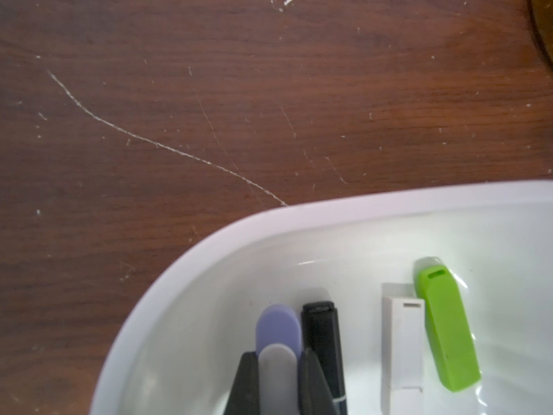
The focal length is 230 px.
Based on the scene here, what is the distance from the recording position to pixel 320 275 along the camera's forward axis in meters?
0.109

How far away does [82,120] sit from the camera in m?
0.112

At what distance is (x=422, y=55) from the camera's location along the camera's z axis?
133 mm

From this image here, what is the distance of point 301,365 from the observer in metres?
0.079

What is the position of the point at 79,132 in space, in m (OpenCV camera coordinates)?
(-0.090, -0.032, 0.112)

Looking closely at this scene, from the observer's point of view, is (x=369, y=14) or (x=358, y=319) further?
(x=369, y=14)

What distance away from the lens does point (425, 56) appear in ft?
0.436

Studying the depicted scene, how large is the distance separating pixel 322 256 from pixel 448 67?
12.5cm

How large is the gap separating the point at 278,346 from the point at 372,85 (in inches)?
5.06

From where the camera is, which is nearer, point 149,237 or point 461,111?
point 149,237

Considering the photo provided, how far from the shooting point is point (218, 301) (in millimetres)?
106

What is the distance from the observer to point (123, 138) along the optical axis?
113mm

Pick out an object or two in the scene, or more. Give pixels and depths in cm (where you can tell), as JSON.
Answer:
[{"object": "box", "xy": [346, 208]}, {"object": "black drive", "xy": [322, 342], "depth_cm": 10.0}]

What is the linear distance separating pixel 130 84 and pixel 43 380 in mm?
129

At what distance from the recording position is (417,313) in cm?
10.7

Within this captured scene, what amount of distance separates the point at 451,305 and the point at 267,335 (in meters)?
0.092

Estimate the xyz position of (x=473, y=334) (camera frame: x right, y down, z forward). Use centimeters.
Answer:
(10.3, 6.2, 11.4)
